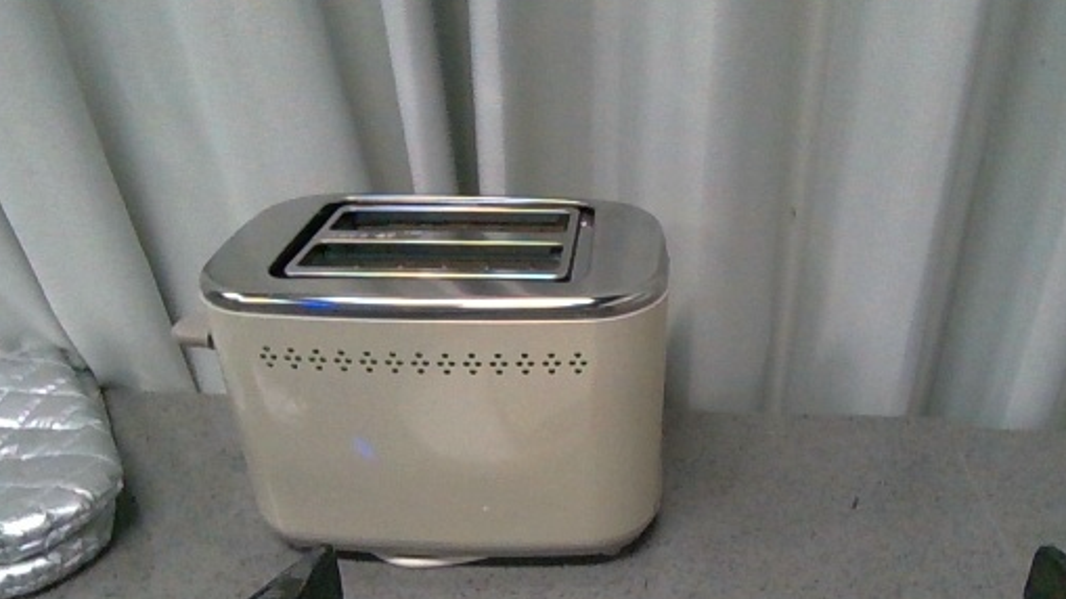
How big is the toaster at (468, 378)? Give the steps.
Physical size ≈ 23.7 cm
Opposite edges: (222, 375), (662, 381)
Apparent size = sqrt((662 - 222)^2 + (381 - 375)^2) = 440 px
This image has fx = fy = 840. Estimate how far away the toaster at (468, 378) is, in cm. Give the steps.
Distance from the camera = focal length * physical size / apparent size = 840 * 23.7 / 440 = 45.2 cm
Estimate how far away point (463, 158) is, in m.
0.61
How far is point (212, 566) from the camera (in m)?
0.51
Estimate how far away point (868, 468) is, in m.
0.59
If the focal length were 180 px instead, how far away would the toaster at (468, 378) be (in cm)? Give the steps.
Distance from the camera = focal length * physical size / apparent size = 180 * 23.7 / 440 = 9.7 cm
